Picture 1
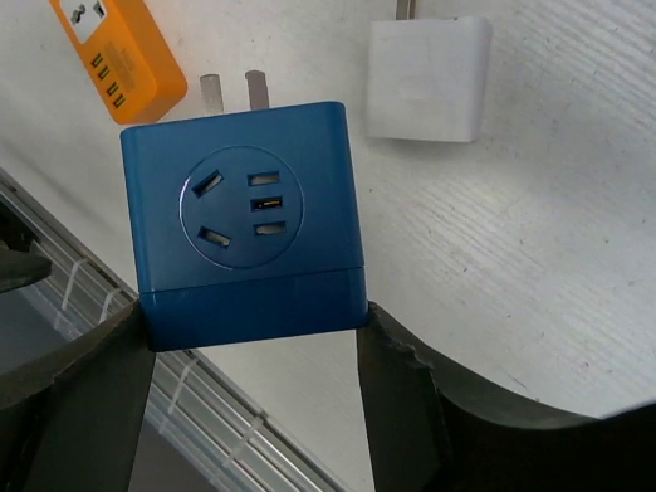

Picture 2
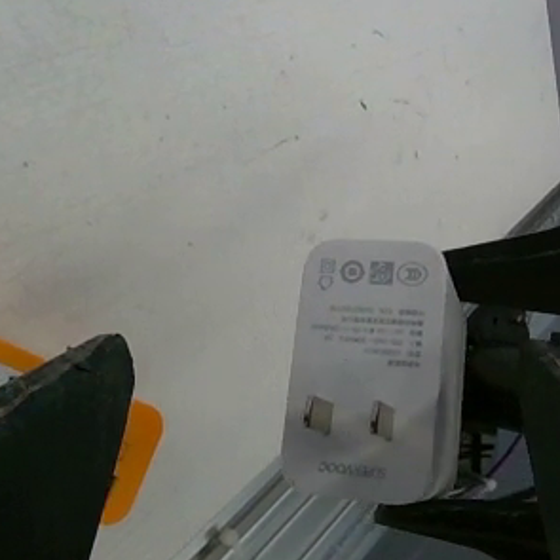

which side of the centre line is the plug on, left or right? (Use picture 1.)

Right.

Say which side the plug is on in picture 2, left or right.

Right.

